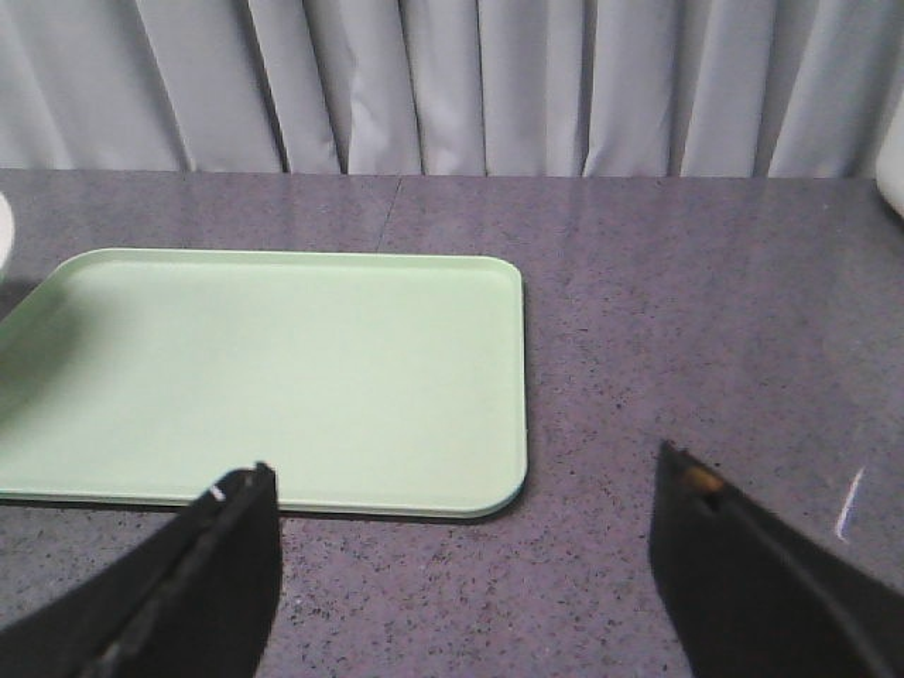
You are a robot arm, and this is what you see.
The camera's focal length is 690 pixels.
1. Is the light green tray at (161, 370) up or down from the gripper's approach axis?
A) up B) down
B
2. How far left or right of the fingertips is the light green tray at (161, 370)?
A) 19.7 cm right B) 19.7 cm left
B
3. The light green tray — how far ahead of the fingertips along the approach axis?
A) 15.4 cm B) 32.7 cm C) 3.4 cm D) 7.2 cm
B
